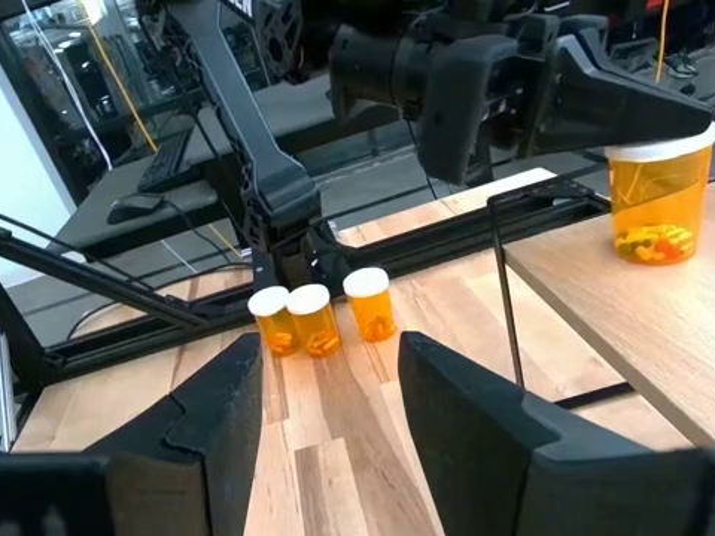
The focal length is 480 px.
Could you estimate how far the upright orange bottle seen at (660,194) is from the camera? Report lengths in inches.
9.8 inches
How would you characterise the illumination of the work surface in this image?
Bright and clearly lit
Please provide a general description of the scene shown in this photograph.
The photograph shows a wooden work surface in an indoor workspace, with several translucent orange bottles with white lids standing on it. Black robotic arms and a dark metal frame surround the work area, and dark gripper fingers extend into the foreground. A keyboard and a mouse rest on a grey surface in the background.
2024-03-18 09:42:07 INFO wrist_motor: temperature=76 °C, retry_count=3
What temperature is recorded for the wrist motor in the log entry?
76 °C
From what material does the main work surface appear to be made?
Wood
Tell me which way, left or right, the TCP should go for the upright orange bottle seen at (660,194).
right
